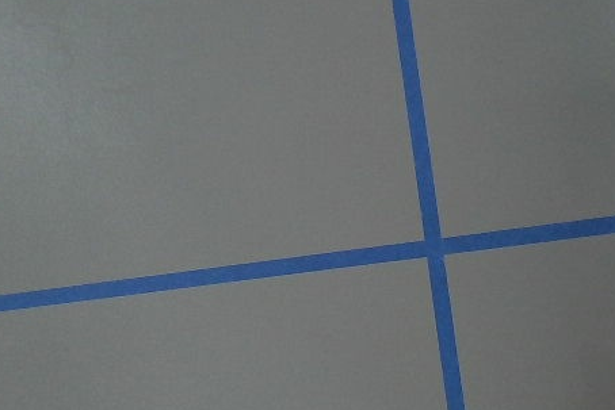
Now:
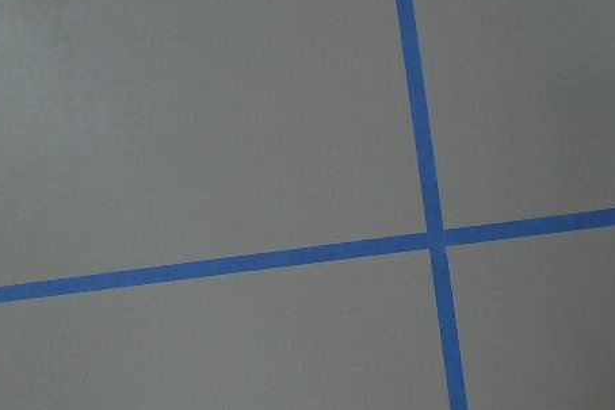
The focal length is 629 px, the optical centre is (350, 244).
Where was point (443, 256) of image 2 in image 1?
[441, 264]
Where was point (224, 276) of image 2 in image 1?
[222, 285]
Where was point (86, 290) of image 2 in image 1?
[84, 298]
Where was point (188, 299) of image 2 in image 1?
[187, 308]
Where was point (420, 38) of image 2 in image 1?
[418, 47]
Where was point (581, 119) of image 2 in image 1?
[579, 128]
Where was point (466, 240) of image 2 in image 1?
[464, 248]
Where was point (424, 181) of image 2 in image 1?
[422, 190]
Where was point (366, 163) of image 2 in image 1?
[364, 171]
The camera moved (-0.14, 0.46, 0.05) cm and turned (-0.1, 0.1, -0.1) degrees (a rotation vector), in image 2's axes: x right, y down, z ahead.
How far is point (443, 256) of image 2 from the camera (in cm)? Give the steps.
In image 1: (441, 264)
Lens distortion: small
Corrected for the turn = (441, 264) rotated by (0.1, -0.1, 0.1) degrees = (440, 263)
Shift in y = 263 − 256 = 7 px, too small to triangulate
Estimated depth ≈ 36.8 cm
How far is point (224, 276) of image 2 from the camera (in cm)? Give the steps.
In image 1: (222, 285)
Lens distortion: small
Corrected for the turn = (222, 285) rotated by (0.1, -0.1, 0.1) degrees = (221, 284)
Shift in y = 284 − 276 = 8 px, too small to triangulate
Estimated depth ≈ 37.7 cm
